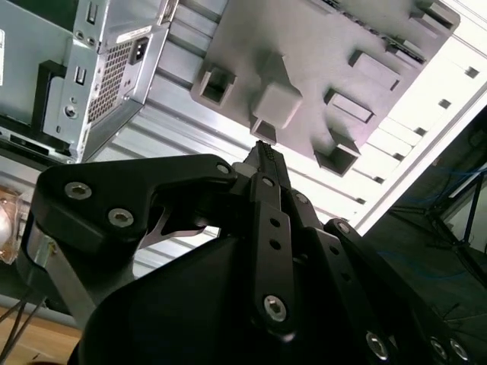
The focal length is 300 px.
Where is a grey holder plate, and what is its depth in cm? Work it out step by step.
Position in the image: (351, 72)
Edges: (223, 16), (403, 92)
Apparent size = √((403 - 223)² + (92 - 16)²) = 195 px
Real size ≈ 21.6 cm
Distance = focal length × real size / apparent size = 300 × 21.6 / 195 = 33.2 cm
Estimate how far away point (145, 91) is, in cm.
34.8
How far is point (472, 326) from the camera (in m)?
1.91
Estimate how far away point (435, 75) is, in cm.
33.4
